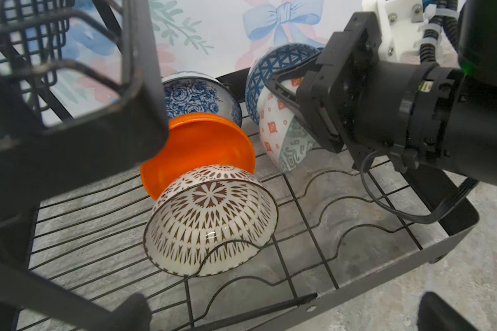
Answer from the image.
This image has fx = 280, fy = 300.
Given the blue geometric bowl at (291,54) and the plain orange bowl at (206,139), the object closer to the gripper's fingertips is the plain orange bowl.
In camera directions, the blue-white floral bowl at (195,93) must be moved to the plain orange bowl at (206,139) by 31 mm to the right, 57 mm down and 62 mm back.
The answer for where the plain orange bowl at (206,139) is vertically in the image relative to the rack at (228,311) is up.
Best lateral move for the gripper to line up with the rack at (228,311): left.
